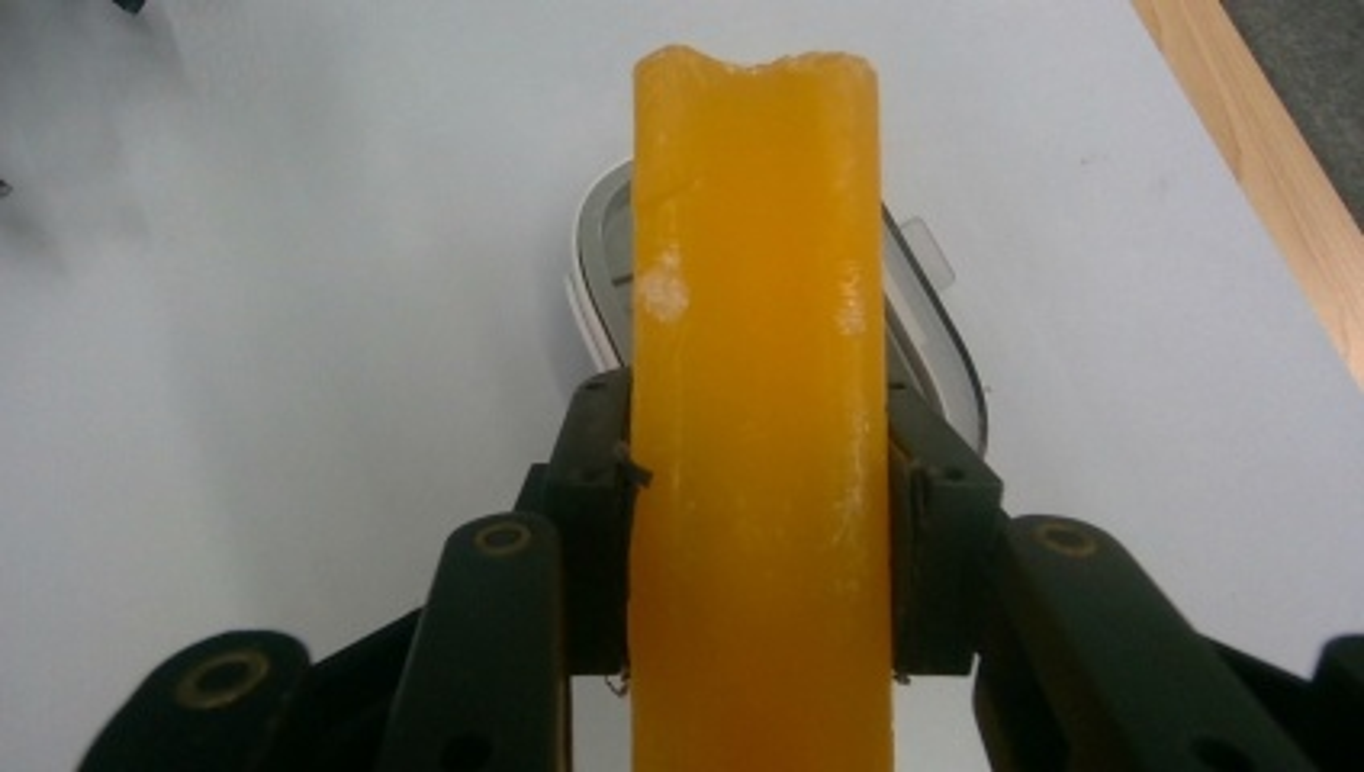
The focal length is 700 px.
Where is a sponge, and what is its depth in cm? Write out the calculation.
Location: (757, 403)
Opposite edges: (632, 408), (886, 408)
Apparent size = 886 - 632 = 254 px
Physical size ~ 3.0 cm
Distance from the camera = focal length * physical size / apparent size = 700 * 3.0 / 254 = 8.3 cm
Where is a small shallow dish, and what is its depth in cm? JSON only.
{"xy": [940, 329], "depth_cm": 17.1}
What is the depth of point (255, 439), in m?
0.216
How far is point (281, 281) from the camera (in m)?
0.227
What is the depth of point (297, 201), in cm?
23.4
